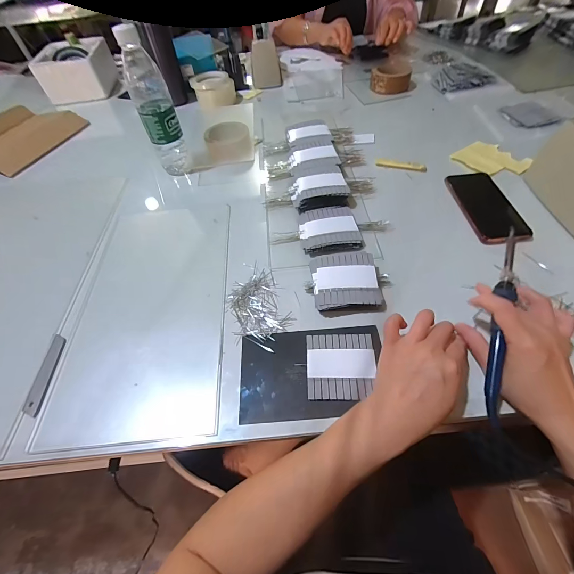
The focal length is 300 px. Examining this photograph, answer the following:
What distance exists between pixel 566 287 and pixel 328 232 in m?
0.322

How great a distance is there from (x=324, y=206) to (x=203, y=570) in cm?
46.7

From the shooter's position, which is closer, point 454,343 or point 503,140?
point 454,343

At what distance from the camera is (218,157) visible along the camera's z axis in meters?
0.611

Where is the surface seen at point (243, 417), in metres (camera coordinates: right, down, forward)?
(-0.048, 0.143, 0.327)

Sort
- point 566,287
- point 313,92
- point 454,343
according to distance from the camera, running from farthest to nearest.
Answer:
point 313,92 > point 566,287 > point 454,343

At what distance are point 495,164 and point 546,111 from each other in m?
0.230

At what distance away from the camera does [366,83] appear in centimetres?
77.0

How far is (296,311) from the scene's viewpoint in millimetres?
400

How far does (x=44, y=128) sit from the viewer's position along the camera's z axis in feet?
2.605

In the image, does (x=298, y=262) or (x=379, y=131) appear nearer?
(x=298, y=262)

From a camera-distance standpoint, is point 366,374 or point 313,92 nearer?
point 366,374

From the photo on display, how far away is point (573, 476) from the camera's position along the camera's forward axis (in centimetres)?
26.4

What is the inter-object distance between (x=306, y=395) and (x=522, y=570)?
462 millimetres

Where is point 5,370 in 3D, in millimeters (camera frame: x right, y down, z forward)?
(-1072, 319, 1130)

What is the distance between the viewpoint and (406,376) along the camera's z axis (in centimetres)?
29.6

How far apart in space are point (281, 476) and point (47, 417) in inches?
11.12

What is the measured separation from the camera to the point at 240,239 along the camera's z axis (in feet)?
1.599

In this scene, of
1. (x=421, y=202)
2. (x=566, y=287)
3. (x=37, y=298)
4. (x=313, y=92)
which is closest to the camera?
(x=566, y=287)

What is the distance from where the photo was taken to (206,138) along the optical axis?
1.996ft

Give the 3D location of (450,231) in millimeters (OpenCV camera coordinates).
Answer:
(253, -86, 460)

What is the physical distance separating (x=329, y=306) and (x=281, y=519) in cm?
22.4

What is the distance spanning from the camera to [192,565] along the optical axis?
248mm
